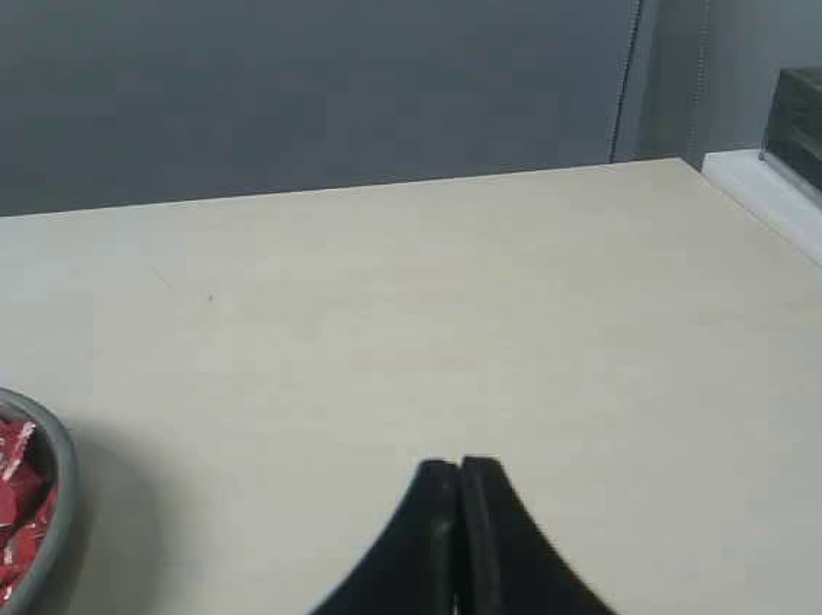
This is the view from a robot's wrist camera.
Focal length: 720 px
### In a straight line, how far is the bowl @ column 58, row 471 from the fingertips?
approx. 27.3 cm

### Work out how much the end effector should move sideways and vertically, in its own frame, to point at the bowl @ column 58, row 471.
left by 17.7 cm and down by 10.5 cm

